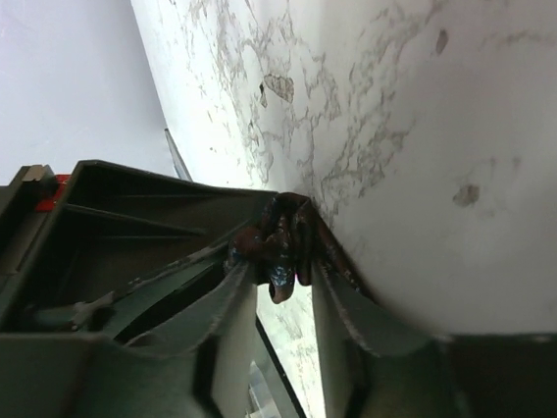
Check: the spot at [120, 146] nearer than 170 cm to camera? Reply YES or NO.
YES.
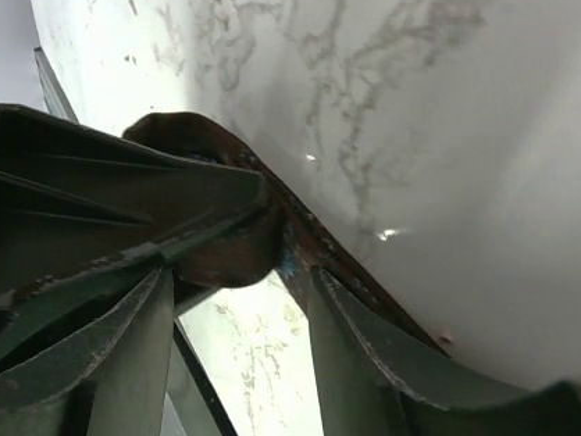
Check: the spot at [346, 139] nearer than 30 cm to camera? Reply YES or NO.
YES.
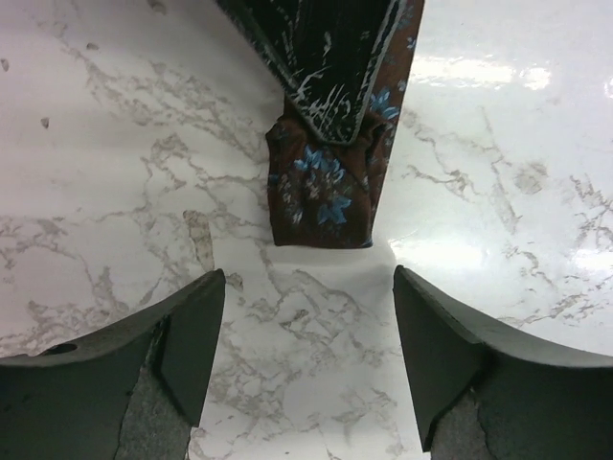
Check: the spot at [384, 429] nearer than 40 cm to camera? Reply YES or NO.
YES.
